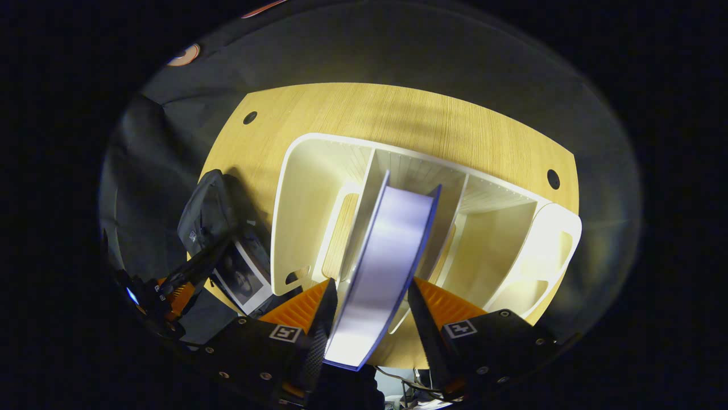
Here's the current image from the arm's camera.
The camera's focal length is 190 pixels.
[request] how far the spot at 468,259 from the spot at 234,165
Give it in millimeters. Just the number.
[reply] 580
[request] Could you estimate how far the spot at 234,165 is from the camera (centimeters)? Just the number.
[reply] 39.3
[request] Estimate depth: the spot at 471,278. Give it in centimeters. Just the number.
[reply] 20.6
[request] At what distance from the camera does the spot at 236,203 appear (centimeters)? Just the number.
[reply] 32.3
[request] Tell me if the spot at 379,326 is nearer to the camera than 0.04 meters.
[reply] no
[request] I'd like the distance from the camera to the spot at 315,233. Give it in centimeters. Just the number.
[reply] 28.4
